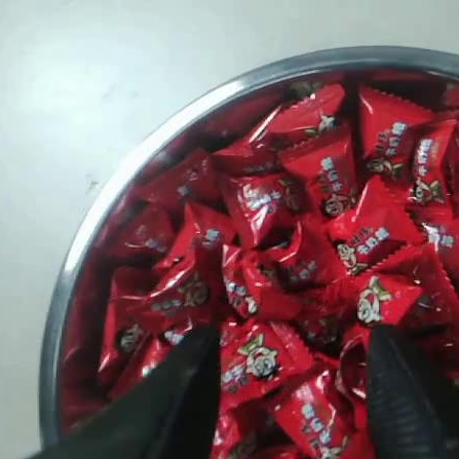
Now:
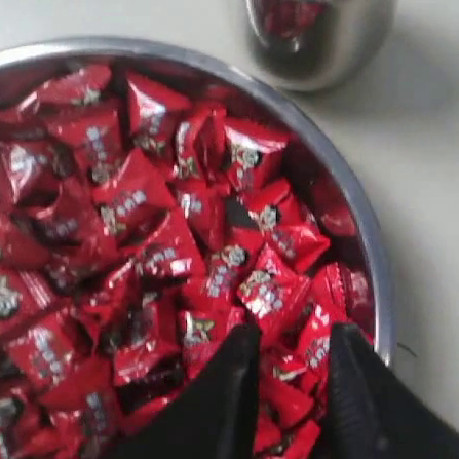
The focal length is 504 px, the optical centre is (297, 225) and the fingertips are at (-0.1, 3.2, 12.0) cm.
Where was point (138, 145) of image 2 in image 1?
[371, 169]
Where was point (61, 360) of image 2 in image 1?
[329, 431]
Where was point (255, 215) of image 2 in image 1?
out of view
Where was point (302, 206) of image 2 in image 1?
out of view
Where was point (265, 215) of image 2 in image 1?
out of view
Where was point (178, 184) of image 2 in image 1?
[419, 211]
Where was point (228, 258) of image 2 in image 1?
out of view
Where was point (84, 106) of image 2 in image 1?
[317, 134]
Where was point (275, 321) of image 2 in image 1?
out of view
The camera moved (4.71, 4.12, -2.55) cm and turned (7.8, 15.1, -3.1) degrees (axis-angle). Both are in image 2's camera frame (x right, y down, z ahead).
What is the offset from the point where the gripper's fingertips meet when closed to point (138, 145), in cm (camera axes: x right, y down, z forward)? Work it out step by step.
Match in image 1: (371, 169)
Lens distortion: small
Corrected for the turn = (371, 169) rotated by (-7.8, -15.1, 3.1) degrees = (238, 239)
Parallax in x = 238 - 138 = 100 px
Pixels from centre = 238 - 297 = -59 px
Depth = (focal length * move right - pixels from centre * move ahead) / parallax = (504 * 4.71 - (-59) * (-2.55)) / 100 = (2373.84 - 150.45) / 100 = 2223.39 / 100 = 22.2 cm
Right of the camera = (x - centre x) * depth / focal length = (138 - 297) * 22.2 / 504 = -7.0 cm
Down from the camera = (y - centre y) * depth / focal length = (145 - 225) * 22.2 / 504 = -3.5 cm
From the fingertips = (right, down, depth) - fingertips = (-7.0, -3.5, 22.2) - (-0.1, 3.2, 12.0) = (-6.9, -6.7, 10.2) cm
Between the fingers? no
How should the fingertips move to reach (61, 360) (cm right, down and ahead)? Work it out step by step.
Match in image 1: (329, 431)
Lens distortion: small
Corrected for the turn = (329, 431) rotated by (-7.8, -15.1, 3.1) degrees = (178, 520)
Parallax in y = 520 - 360 = 160 px
Pixels from centre = 520 - 225 = 295 px
Depth = (focal length * move down - pixels from centre * move ahead) / parallax = (504 * 4.12 - 295 * (-2.55)) / 160 = (2076.48 - (-752.25)) / 160 = 2828.73 / 160 = 17.7 cm
Right of the camera = (x - centre x) * depth / focal length = (61 - 297) * 17.7 / 504 = -8.3 cm
Down from the camera = (y - centre y) * depth / focal length = (360 - 225) * 17.7 / 504 = 4.7 cm
From the fingertips = (right, down, depth) - fingertips = (-8.3, 4.7, 17.7) - (-0.1, 3.2, 12.0) = (-8.2, 1.5, 5.7) cm
Between the fingers? no
